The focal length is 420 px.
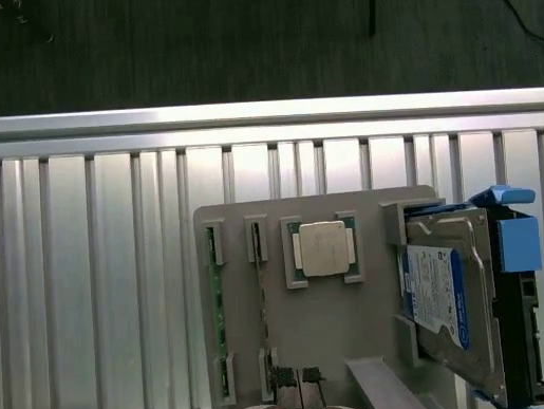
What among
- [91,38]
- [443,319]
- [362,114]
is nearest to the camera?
[443,319]

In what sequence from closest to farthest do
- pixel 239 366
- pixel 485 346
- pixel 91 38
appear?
pixel 485 346, pixel 239 366, pixel 91 38

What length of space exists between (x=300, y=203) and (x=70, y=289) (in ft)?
0.689

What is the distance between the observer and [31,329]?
349mm

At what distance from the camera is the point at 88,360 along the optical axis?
347 millimetres

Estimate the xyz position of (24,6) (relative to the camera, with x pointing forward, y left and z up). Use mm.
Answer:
(1123, 655, 523)

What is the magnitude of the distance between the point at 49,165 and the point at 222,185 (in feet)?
0.494

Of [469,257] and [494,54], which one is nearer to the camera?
[469,257]

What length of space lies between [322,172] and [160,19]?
1083 millimetres

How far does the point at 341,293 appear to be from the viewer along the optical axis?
34.7cm

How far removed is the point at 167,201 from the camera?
1.182 ft

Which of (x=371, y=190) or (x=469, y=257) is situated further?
(x=371, y=190)

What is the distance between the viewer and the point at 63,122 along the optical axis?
1.190ft

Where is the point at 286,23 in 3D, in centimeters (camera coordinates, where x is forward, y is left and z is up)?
(125.2, -4.4, 53.3)

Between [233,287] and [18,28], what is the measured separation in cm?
128.0

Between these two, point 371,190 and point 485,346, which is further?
point 371,190

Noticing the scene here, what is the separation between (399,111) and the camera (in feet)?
1.214

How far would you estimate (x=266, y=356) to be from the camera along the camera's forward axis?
329mm

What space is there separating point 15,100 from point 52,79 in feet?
0.399

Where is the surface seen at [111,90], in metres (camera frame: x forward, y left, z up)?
(1.219, 0.464, 0.329)

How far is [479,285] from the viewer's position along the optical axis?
0.216 m

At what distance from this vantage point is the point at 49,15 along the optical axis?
1.242 meters

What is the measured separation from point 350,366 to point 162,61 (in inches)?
43.93
